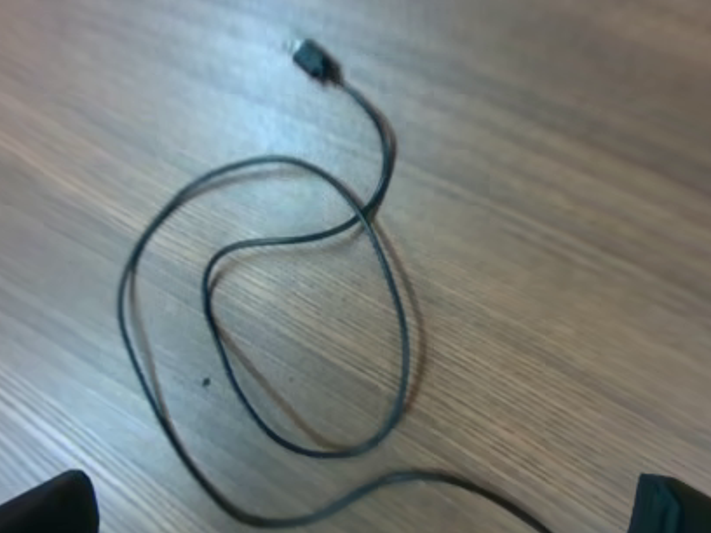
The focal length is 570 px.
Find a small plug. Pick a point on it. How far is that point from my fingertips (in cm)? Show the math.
Where the fingertips would meet: at (371, 502), depth ≈ 9.5 cm
Small plug: at (314, 60), depth ≈ 29.7 cm
Ahead = object depth − fingertip depth = 29.7 − 9.5 = 20.2 cm
Right of the fingertips ≈ -3.0 cm
Down from the fingertips ≈ -15.9 cm
Straight-line distance = √(ahead² + right² + down²) = √(20.2² + (-3.0)² + (-15.9)²) = 25.9 cm
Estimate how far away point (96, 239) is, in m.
0.344
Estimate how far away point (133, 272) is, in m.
0.337
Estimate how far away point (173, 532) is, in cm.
33.2
